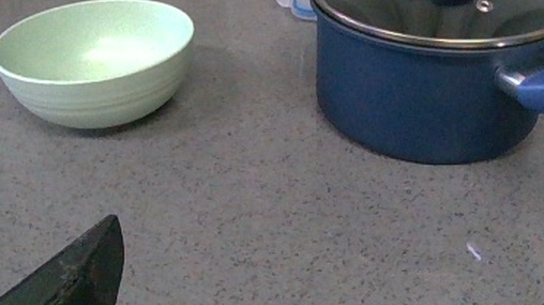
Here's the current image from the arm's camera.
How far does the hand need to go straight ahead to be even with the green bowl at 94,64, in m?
0.322 metres
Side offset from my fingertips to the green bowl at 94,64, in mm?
Left: 170 millimetres
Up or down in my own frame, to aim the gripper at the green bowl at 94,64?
Down
